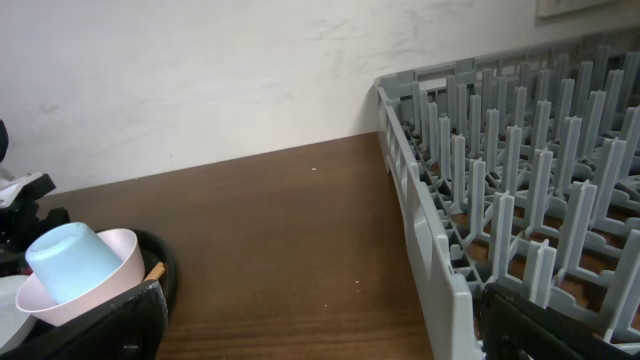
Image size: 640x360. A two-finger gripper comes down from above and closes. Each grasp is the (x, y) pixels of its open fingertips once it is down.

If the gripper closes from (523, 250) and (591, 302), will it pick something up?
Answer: Yes

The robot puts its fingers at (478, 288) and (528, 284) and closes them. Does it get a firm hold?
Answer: No

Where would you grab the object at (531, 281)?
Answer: [[516, 279], [565, 274]]

